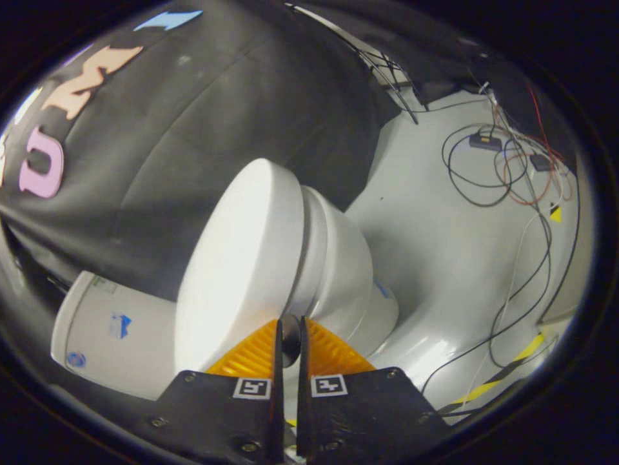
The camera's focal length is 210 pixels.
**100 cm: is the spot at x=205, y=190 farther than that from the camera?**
no

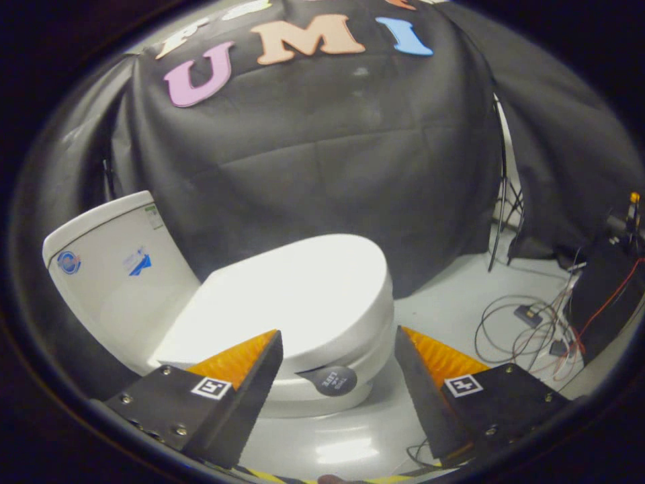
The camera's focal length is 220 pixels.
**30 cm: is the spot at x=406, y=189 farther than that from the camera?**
yes

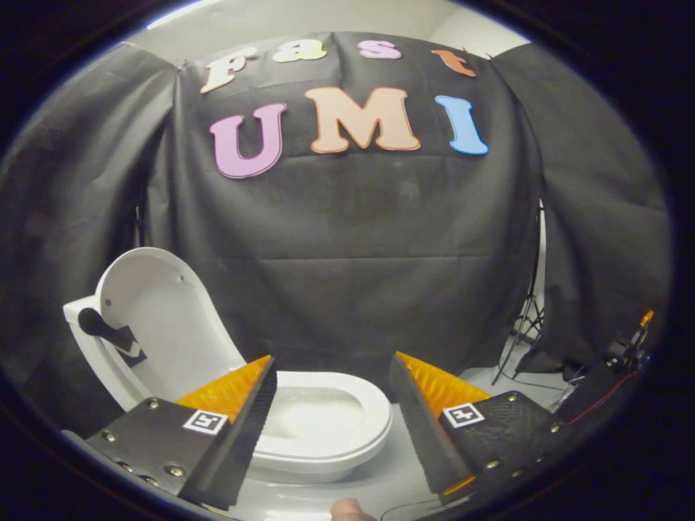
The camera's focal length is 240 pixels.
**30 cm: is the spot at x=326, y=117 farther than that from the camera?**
yes

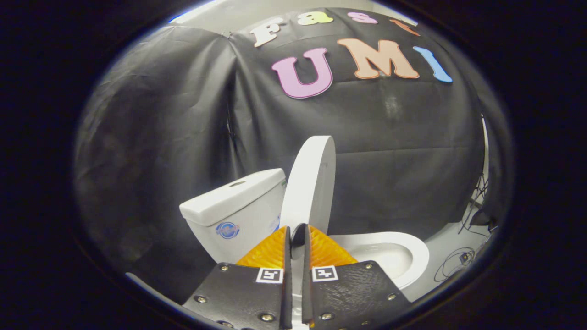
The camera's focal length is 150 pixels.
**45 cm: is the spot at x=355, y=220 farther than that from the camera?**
yes

